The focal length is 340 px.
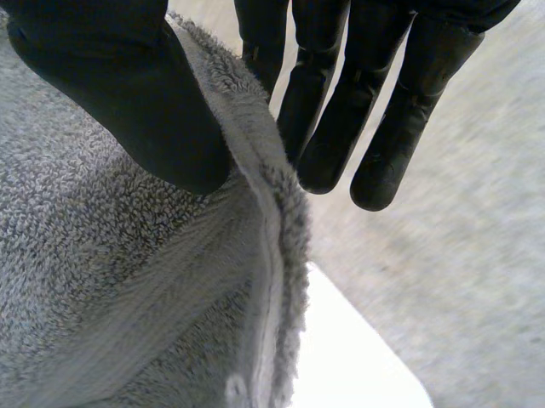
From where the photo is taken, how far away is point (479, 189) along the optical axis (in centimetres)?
54.9

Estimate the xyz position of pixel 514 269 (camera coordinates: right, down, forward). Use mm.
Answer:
(399, 112, 541)

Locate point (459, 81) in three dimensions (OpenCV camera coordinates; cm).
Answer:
(30.9, -19.6, 54.1)

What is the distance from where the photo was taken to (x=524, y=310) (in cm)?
54.2

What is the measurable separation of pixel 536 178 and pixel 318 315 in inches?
16.21

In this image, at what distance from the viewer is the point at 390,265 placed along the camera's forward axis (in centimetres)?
63.1

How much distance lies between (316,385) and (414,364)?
0.257 metres

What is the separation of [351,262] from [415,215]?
0.152 metres

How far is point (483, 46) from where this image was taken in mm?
522

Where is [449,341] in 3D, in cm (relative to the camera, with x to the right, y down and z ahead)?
(32.5, 25.4, 60.1)

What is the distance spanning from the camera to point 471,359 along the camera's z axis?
58.8 centimetres

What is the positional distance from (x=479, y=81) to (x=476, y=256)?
0.944 ft

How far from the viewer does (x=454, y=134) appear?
1.820ft

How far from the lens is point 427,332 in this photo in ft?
2.023

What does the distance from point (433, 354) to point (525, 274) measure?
213 millimetres

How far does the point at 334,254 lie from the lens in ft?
2.225

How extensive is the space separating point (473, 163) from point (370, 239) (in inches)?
8.55

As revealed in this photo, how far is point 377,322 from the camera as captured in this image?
656 millimetres
